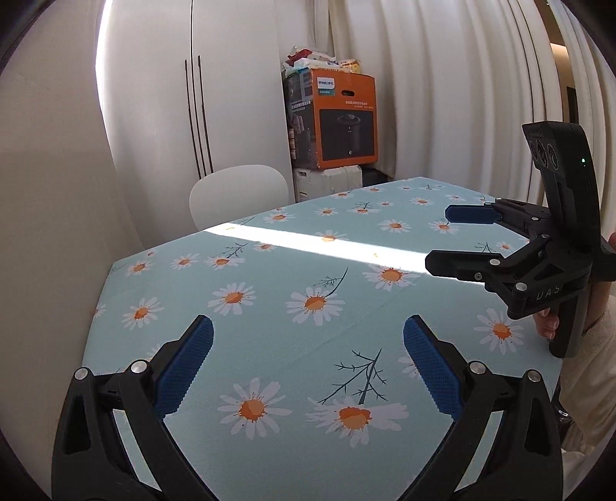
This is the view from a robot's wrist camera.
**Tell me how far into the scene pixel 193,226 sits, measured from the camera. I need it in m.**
about 1.143 m

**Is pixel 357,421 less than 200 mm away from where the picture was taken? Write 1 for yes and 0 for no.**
1

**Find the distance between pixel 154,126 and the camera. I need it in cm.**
about 83.6 cm

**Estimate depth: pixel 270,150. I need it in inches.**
about 47.9 in

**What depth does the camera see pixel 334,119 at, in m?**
about 1.048 m

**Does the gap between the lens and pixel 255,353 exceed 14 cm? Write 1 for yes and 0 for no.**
1

